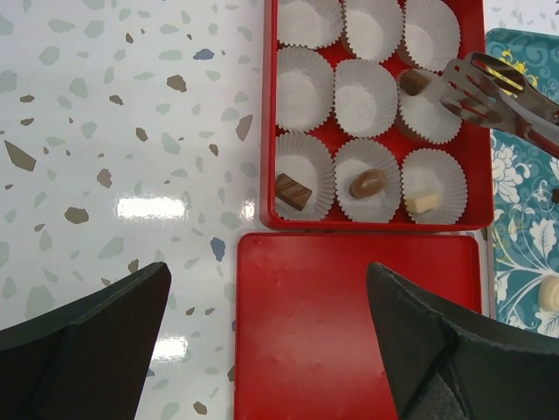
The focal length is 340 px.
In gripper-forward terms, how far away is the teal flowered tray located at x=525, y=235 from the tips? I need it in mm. about 144 mm
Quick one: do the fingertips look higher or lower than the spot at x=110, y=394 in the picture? higher
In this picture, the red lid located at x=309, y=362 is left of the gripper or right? right
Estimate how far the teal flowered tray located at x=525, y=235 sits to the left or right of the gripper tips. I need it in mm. right 272 mm
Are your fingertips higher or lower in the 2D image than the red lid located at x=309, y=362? higher
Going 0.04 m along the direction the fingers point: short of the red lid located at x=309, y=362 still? no
